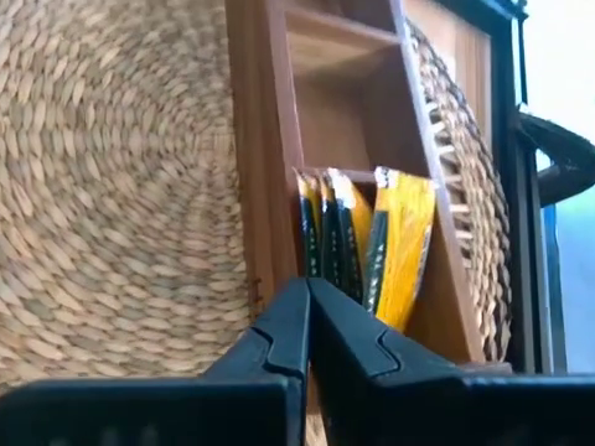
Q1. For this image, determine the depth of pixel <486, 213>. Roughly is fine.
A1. 26 cm

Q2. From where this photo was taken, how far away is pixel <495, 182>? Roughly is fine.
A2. 27 cm

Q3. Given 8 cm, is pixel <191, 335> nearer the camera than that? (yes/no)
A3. no

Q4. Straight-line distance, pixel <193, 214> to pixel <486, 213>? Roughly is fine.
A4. 18 cm

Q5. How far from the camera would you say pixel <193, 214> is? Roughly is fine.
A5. 18 cm

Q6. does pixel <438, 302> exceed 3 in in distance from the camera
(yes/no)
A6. yes

